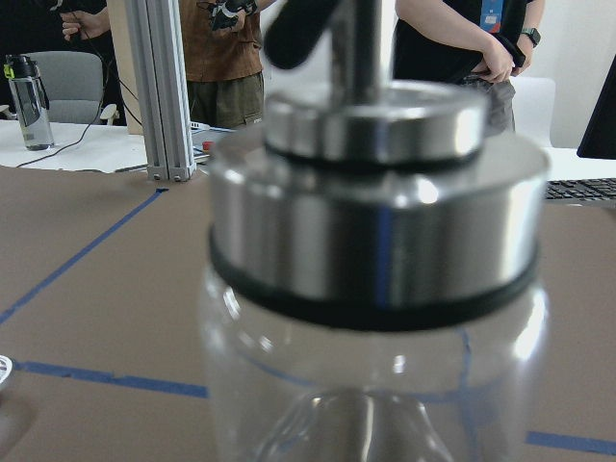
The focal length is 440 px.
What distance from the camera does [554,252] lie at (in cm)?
49.1

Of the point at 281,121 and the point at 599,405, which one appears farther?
the point at 281,121

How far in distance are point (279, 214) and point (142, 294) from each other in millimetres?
185

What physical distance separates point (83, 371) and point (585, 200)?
2.791 feet

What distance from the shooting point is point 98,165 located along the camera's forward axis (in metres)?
1.054

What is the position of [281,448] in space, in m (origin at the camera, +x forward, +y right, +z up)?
(0.227, -0.014, -0.112)

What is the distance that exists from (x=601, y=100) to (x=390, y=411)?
61.3cm

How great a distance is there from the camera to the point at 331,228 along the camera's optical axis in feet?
0.959

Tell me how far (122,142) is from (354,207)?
3.664ft

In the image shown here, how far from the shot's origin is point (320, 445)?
0.726ft

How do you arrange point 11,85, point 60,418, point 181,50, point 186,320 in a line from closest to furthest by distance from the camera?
point 60,418 → point 186,320 → point 181,50 → point 11,85

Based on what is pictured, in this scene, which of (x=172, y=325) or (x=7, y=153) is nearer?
(x=172, y=325)

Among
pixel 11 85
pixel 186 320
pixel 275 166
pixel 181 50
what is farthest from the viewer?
pixel 11 85

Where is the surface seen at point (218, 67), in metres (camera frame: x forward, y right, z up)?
(1.567, -0.321, 0.570)

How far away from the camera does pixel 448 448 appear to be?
251 millimetres

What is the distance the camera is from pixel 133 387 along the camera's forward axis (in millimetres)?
310

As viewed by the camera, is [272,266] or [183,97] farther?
[183,97]

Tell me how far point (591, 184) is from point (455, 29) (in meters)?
0.488

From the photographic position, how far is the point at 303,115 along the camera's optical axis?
1.210 feet

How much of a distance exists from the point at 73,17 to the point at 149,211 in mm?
1193

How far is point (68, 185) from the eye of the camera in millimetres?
657

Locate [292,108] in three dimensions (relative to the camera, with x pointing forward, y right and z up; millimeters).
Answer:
(381, -15, 104)

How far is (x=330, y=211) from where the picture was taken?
0.293 m
